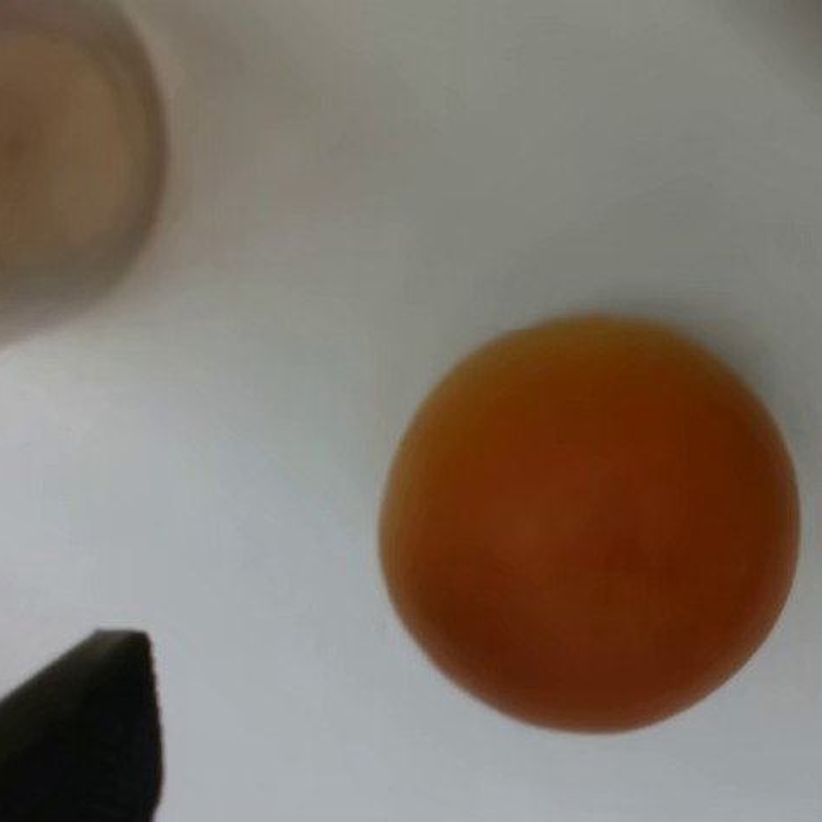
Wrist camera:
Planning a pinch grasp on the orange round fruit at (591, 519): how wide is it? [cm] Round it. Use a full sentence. A gripper closing on the orange round fruit at (591, 519) needs an opening of about 7 cm.
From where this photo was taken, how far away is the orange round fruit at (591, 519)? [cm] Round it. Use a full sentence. In camera coordinates, the orange round fruit at (591, 519) has a depth of 15 cm.
